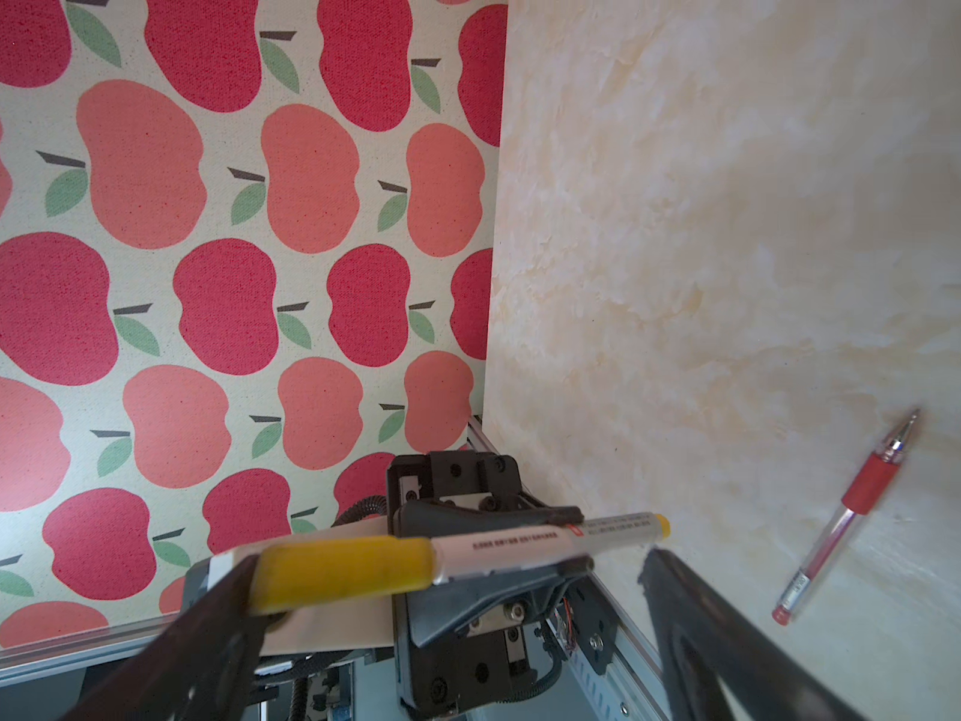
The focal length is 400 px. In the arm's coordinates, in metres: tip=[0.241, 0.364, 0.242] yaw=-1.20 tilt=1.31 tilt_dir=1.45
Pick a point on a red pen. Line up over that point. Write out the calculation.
Red pen: pixel (885, 461)
Spot straight below the gripper: (452, 573)
Gap right in the picture ~ -0.030 m (measured parallel to the ground, though from here the point appears right of the landing spot)
Gap up in the picture ~ -0.001 m
Picture right, in the arm's axes = (cos(yaw), sin(yaw)) = (cos(-1.20), sin(-1.20)) = (0.362, -0.932)
Picture up, in the arm's axes = (-sin(yaw), cos(yaw)) = (0.932, 0.362)
Move = gap right * picture right + gap up * picture up = -0.030 * (0.362, -0.932) + (-0.001) * (0.932, 0.362) = (-0.012, 0.028) m
Goal = tip + move = (0.241, 0.364) + (-0.012, 0.028) = (0.229, 0.392) m
Length of the move = sqrt((-0.012)**2 + 0.028**2) = 0.030 m
Lined up before moving (within 0.02 m)? 0.030 >= 0.02, so no
